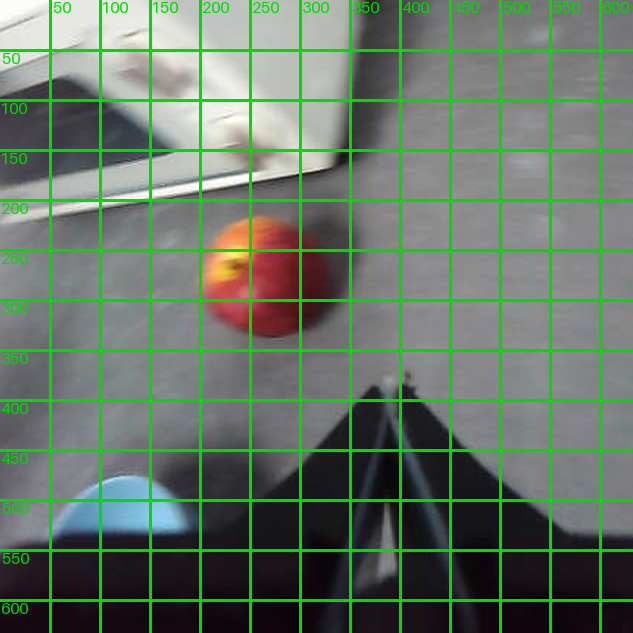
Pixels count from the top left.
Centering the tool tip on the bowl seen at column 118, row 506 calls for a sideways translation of 16.3 cm left.
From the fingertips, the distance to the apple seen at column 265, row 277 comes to 26.8 cm.
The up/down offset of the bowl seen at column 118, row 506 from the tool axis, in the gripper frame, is 20.6 cm down.
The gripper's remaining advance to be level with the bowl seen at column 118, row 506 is 21.3 cm.
